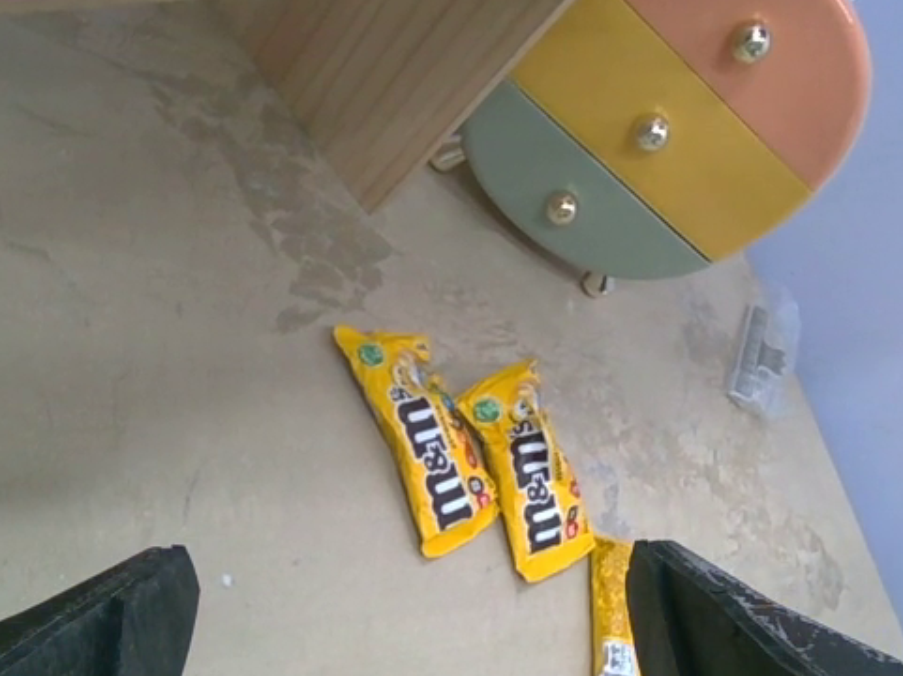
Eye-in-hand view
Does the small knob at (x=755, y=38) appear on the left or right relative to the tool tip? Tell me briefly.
The answer is right.
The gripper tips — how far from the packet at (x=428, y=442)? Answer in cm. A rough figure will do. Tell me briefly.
28cm, roughly.
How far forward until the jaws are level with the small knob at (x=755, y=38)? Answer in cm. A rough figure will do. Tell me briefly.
37cm ahead.
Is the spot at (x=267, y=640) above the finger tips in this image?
No.
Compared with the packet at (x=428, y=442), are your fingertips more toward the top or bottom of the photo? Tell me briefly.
The fingertips are closer to the bottom edge than the packet at (x=428, y=442).
